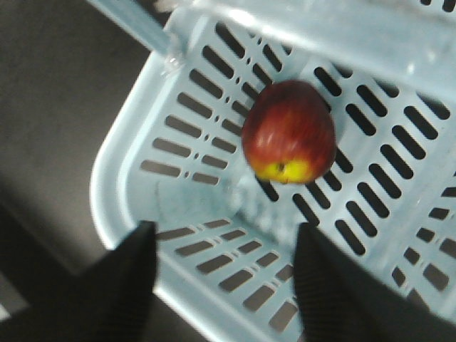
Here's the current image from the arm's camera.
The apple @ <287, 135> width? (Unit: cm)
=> around 6.7 cm
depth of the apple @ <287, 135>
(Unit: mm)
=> around 238 mm
